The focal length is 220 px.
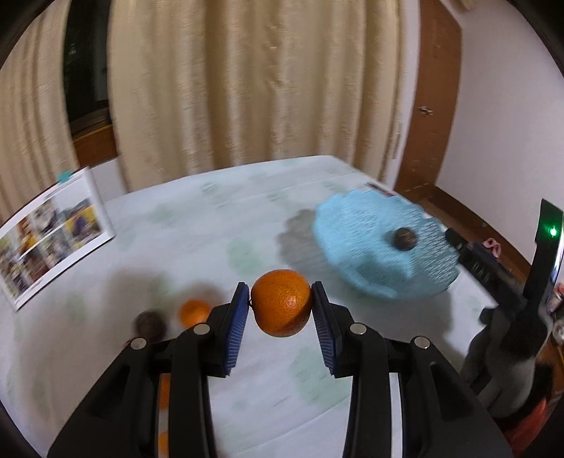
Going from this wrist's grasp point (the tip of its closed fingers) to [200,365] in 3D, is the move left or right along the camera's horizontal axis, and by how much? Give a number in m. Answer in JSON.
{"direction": "left", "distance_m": 0.025}

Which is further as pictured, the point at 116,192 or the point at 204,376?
the point at 116,192

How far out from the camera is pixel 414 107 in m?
1.10

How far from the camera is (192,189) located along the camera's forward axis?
42.7 centimetres

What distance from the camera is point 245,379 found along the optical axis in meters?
0.17

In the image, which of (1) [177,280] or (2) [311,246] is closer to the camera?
(1) [177,280]

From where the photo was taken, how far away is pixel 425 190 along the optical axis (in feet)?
6.20

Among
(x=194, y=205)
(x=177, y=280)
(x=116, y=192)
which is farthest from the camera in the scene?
(x=116, y=192)

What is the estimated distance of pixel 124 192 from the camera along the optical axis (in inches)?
23.97

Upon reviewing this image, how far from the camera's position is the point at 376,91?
729 mm

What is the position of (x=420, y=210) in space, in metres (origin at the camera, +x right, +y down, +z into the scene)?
(0.235, -0.037, 0.307)

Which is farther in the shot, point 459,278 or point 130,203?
point 130,203

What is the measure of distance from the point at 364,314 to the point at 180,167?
0.61 m

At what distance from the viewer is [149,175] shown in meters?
0.59

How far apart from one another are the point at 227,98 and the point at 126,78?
12.35 inches

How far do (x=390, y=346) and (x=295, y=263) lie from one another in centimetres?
22.5

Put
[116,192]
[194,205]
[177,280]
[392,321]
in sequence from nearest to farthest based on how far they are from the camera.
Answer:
1. [392,321]
2. [177,280]
3. [194,205]
4. [116,192]

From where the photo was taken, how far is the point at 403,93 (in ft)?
2.45

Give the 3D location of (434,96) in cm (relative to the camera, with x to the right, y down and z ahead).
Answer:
(122.7, -108.4, 113.3)

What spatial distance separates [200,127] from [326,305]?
0.71 meters

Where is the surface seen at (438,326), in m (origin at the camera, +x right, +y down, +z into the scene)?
(0.203, 0.120, 0.203)

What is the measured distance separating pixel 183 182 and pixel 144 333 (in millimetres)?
334

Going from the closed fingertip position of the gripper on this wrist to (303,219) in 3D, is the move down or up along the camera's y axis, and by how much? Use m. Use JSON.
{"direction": "up", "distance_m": 0.057}

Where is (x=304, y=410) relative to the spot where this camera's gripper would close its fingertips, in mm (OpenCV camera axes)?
(23, 126, 16)

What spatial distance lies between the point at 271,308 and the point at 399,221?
31.1 cm

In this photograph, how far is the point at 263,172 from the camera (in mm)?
495

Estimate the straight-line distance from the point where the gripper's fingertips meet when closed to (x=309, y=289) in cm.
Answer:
2.5
